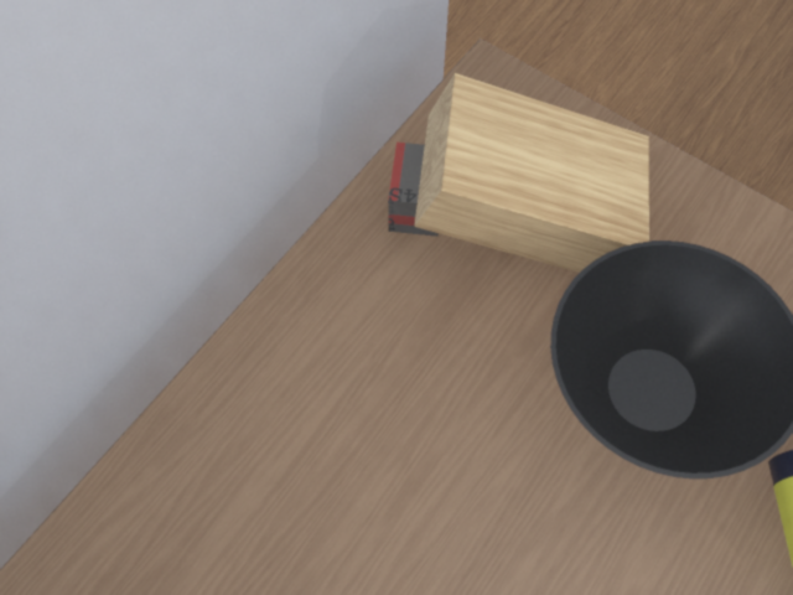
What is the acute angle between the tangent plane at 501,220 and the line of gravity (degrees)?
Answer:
Approximately 0 degrees.
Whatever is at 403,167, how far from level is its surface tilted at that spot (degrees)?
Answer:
Approximately 0 degrees.
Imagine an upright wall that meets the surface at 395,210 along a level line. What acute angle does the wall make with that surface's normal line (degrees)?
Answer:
Approximately 90 degrees.
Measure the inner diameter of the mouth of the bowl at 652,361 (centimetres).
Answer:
Approximately 14.2cm.
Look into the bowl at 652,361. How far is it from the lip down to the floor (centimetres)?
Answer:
Approximately 6.2cm.
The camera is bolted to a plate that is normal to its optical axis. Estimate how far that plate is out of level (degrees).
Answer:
Approximately 26 degrees.
